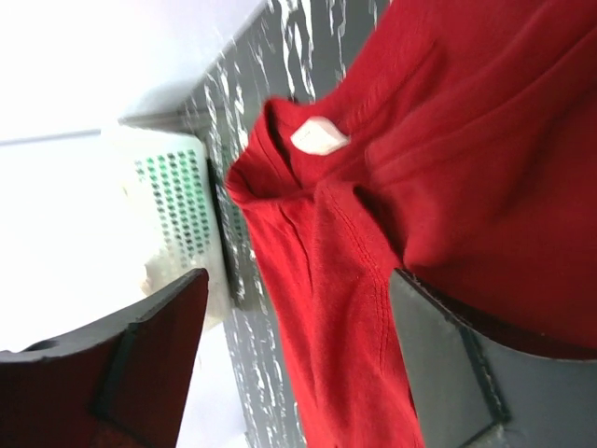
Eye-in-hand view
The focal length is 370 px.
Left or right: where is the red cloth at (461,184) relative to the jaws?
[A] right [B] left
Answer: A
